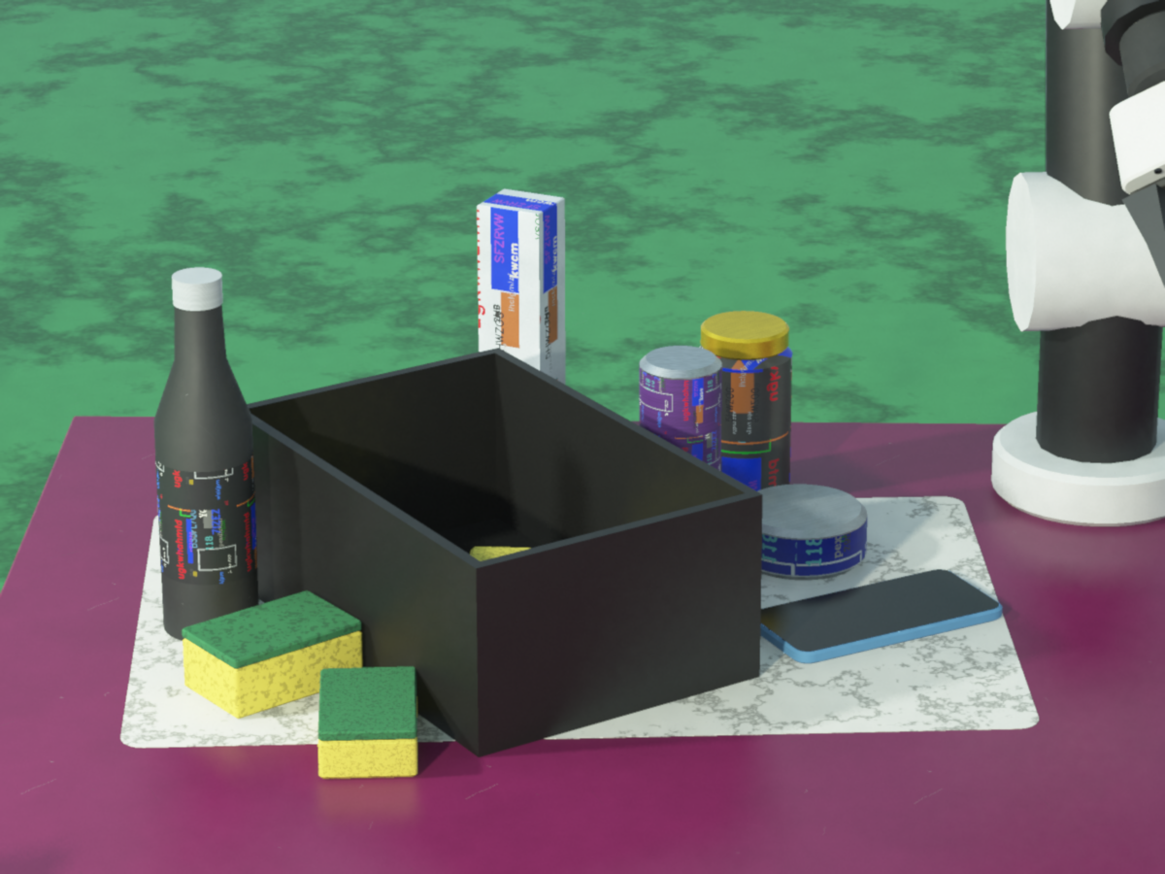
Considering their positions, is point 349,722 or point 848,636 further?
point 848,636

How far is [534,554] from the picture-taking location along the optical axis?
2.22 meters

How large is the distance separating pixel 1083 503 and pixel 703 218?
2543mm

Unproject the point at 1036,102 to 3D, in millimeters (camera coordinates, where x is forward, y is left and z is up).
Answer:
(5550, -654, 482)

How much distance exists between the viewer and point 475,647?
2.22m

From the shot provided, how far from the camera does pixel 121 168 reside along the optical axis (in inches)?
207.56

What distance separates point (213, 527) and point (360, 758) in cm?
22.0

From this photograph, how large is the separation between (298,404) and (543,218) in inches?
9.73

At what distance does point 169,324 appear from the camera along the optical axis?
15.398 feet

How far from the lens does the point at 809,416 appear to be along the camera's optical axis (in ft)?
14.46

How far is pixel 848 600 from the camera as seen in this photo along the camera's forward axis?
2426mm

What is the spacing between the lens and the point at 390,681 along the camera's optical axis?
89.23 inches

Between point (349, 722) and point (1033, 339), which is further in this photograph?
point (1033, 339)

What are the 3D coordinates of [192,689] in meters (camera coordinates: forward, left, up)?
(2.321, 0.235, -0.152)

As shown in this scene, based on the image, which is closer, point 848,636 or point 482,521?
point 848,636

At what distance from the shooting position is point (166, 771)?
7.304 ft

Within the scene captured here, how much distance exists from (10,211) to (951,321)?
1284mm
